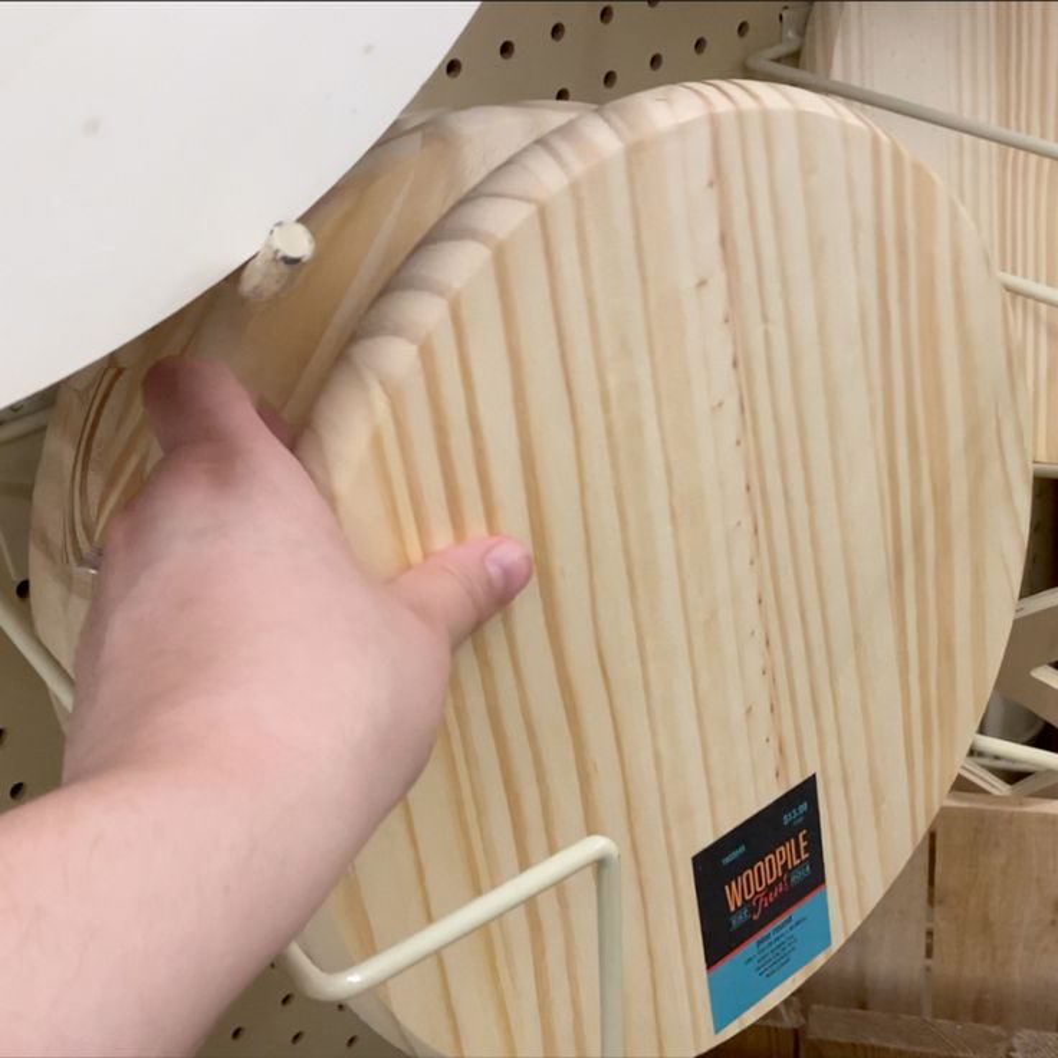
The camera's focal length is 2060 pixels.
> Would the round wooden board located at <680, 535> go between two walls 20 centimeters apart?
No.
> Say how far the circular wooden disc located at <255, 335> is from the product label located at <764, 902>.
approx 25.7 centimeters
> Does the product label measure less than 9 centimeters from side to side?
Yes.
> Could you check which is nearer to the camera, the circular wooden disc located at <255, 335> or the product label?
The closer one is the circular wooden disc.
